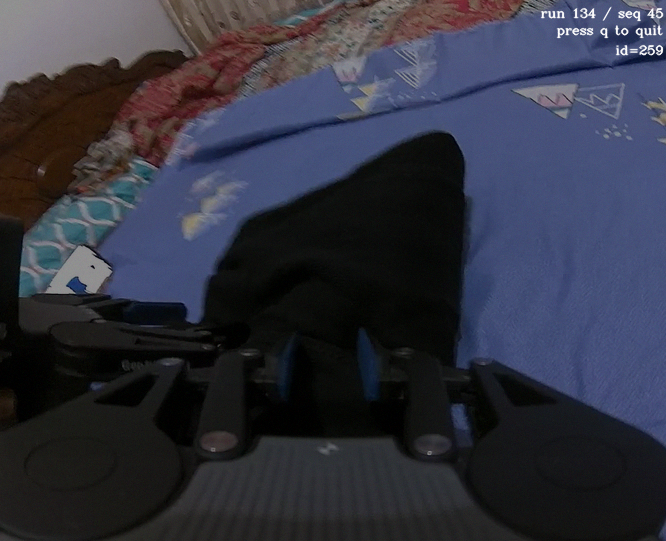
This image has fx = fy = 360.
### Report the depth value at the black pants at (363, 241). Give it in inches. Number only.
6.9

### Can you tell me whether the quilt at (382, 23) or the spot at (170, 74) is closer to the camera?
quilt at (382, 23)

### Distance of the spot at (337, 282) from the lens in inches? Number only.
6.4

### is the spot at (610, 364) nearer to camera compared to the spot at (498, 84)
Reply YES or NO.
YES

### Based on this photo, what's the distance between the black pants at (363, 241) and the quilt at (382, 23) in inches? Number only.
24.3

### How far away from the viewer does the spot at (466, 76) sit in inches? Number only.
17.0

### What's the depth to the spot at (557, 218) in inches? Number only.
8.2

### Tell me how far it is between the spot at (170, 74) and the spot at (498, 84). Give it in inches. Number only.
43.8

